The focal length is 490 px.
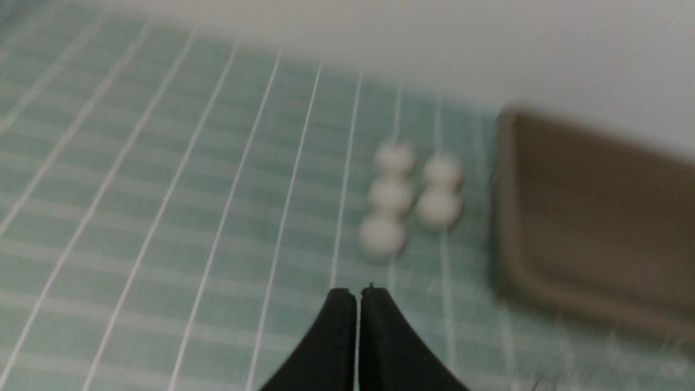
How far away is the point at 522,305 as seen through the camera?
1.283 ft

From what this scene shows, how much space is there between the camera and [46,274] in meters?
0.323

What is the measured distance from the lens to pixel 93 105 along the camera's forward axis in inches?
16.00

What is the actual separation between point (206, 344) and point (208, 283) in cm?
4.2

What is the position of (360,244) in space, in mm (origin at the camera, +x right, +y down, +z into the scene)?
(9, 34, 388)

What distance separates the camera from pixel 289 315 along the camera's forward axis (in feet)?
1.140

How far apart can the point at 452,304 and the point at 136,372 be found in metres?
0.226

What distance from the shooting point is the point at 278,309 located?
0.348 m

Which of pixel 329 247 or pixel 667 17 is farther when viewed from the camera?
pixel 667 17

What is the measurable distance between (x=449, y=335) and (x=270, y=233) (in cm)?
15.5

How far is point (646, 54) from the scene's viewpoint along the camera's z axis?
1.700 feet

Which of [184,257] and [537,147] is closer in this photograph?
[184,257]

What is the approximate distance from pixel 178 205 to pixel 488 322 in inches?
9.92

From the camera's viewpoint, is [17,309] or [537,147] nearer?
[17,309]

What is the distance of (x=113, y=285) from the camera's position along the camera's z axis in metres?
0.329

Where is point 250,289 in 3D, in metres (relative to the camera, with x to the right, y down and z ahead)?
(-0.071, 0.063, 0.350)

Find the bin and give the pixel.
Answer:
(597, 217)

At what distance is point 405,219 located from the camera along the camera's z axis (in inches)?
16.24
